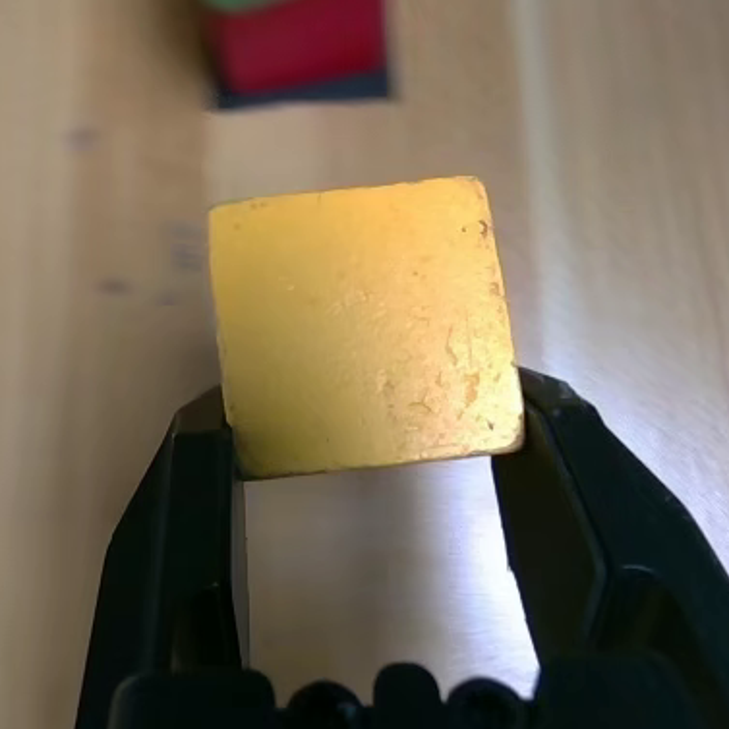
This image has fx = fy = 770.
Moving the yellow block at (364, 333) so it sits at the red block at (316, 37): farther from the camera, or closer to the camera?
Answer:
Farther
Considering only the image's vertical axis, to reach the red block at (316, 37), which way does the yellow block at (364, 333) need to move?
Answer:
Up
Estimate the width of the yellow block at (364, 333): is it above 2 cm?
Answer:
Yes
